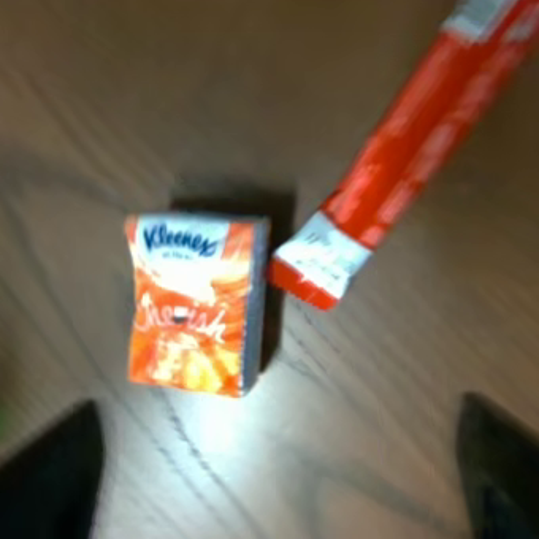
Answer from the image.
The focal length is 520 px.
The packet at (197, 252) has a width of 0.050 m.
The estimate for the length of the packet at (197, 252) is 0.070 m.
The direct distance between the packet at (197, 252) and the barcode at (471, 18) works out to 0.133 m.
